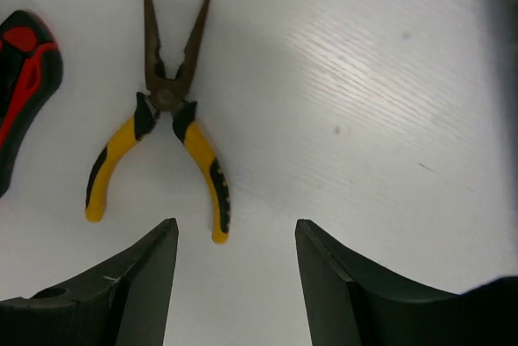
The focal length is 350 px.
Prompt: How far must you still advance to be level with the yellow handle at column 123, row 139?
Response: The remaining forward travel before the fingers are even with the yellow handle at column 123, row 139 is 7.7 cm.

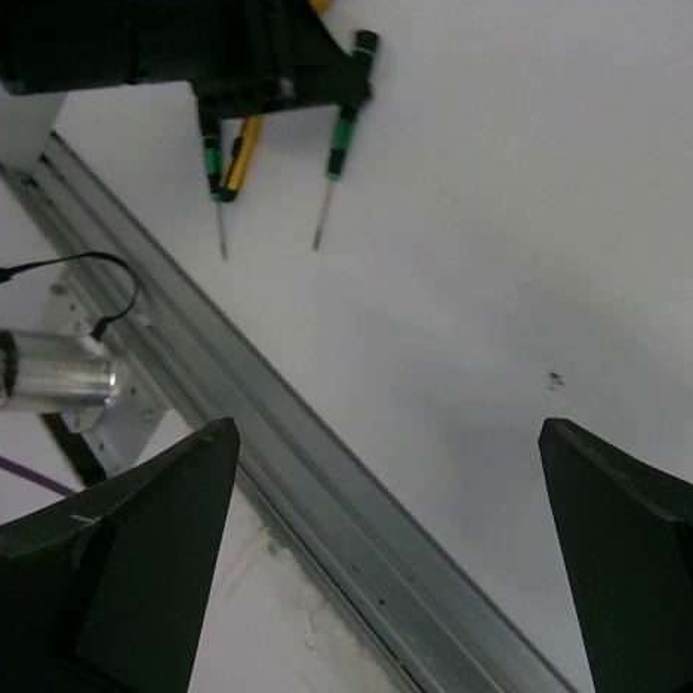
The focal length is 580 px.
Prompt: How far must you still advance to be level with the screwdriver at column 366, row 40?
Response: The remaining forward travel before the fingers are even with the screwdriver at column 366, row 40 is 32.1 cm.

